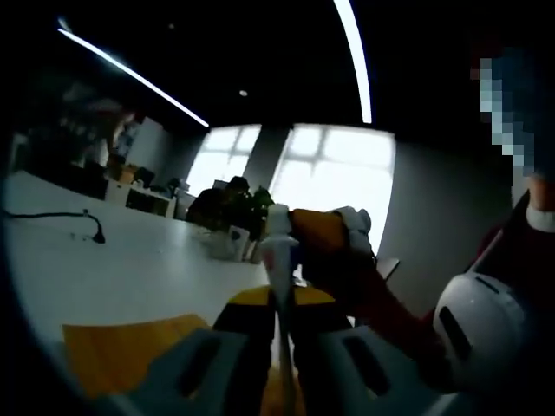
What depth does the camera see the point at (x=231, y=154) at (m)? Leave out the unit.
3.87
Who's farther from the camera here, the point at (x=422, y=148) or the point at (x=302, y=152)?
point at (x=302, y=152)
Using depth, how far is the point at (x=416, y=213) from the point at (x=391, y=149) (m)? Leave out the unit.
1.11
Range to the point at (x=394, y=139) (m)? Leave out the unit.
2.47
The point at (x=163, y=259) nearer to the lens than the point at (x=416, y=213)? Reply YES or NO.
YES
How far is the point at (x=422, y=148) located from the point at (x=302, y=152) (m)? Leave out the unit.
2.11
